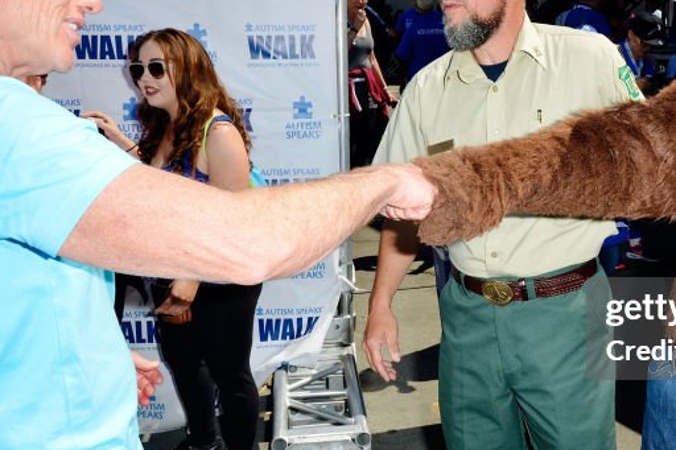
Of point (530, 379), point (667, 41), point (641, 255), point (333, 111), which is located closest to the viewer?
point (530, 379)

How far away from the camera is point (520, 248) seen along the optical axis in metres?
2.54

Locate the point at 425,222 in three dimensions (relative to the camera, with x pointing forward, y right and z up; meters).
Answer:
(1.83, 0.19, 0.01)

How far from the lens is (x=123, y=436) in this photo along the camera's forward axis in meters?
1.72

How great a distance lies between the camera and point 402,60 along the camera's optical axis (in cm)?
950

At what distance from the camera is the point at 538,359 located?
99.4 inches

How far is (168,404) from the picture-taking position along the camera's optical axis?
474 cm

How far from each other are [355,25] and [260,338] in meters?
4.62

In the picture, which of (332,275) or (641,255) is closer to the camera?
(332,275)

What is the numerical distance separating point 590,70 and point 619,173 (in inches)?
33.0

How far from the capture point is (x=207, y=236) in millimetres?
1358

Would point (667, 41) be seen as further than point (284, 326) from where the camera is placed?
Yes

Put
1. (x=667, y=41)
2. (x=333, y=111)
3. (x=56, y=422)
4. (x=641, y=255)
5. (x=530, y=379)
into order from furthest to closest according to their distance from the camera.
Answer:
(x=667, y=41), (x=641, y=255), (x=333, y=111), (x=530, y=379), (x=56, y=422)

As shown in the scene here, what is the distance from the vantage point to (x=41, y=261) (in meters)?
1.54

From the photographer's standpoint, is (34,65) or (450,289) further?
(450,289)

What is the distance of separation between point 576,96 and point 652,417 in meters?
1.06

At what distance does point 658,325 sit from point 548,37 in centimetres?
114

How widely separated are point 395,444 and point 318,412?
532mm

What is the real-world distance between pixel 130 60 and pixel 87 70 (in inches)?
27.8

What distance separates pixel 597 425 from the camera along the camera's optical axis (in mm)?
2567

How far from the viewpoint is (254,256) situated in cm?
139

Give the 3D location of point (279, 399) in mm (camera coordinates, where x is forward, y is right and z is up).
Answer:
(4268, -273, -849)

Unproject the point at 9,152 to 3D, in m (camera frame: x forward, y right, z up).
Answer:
(1.35, -0.49, 0.11)
